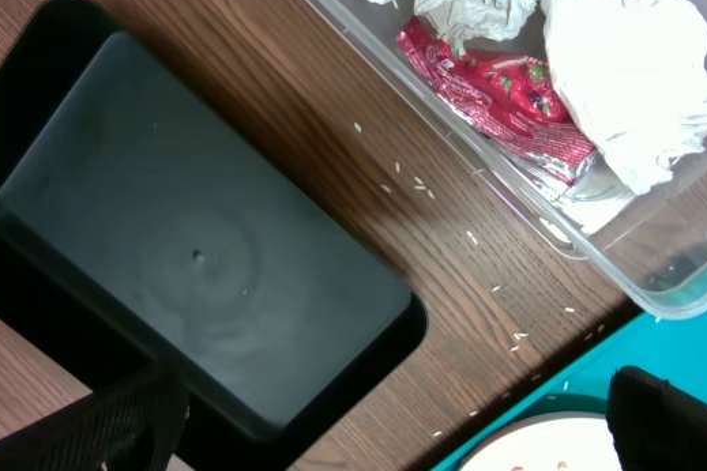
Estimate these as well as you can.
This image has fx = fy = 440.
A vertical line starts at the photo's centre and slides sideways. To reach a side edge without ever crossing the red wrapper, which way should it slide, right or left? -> left
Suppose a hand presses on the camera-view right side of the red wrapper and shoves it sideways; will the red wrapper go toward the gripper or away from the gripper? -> toward the gripper
